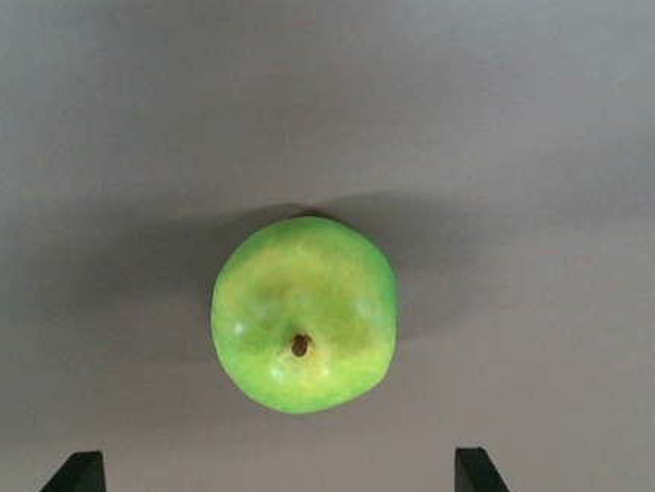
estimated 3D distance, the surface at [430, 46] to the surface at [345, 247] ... 9.0 centimetres
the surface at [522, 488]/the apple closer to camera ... The apple
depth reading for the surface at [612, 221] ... 27.5 centimetres
